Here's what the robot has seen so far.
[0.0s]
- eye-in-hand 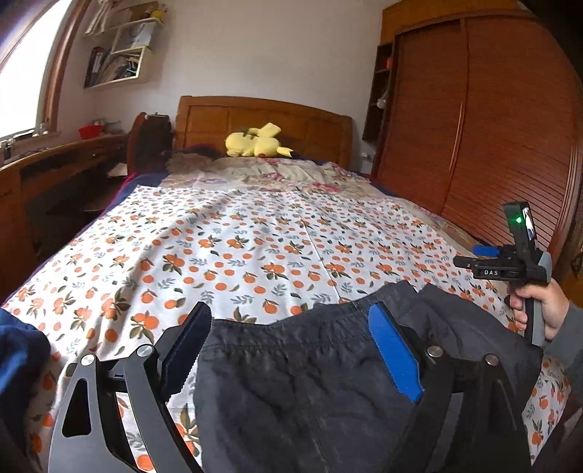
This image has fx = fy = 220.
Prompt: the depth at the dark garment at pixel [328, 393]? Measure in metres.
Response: about 0.209 meters

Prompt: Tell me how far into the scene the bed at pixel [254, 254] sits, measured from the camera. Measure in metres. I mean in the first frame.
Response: about 0.502 meters

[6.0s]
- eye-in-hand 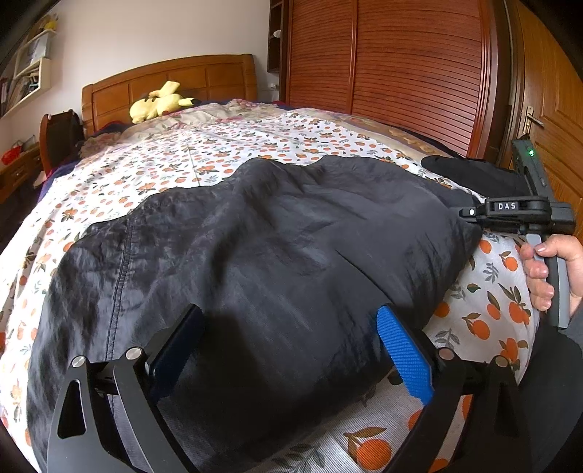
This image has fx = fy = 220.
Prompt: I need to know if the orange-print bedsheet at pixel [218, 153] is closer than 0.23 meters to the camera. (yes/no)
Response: no

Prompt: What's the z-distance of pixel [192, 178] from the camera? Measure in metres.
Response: about 0.417 meters

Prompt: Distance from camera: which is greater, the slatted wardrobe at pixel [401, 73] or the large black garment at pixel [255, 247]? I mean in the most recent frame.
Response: the slatted wardrobe

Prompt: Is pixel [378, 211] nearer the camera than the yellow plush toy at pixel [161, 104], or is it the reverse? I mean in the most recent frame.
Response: pixel [378, 211]

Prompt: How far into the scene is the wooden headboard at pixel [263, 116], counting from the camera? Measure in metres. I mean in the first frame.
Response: about 1.594 meters

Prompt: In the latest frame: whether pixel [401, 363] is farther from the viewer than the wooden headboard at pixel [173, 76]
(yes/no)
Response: no

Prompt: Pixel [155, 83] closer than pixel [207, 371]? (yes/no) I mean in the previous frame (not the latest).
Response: no

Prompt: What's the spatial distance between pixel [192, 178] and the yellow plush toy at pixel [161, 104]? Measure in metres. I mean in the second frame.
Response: about 1.348 meters

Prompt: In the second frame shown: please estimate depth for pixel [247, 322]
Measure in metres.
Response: about 0.115 meters

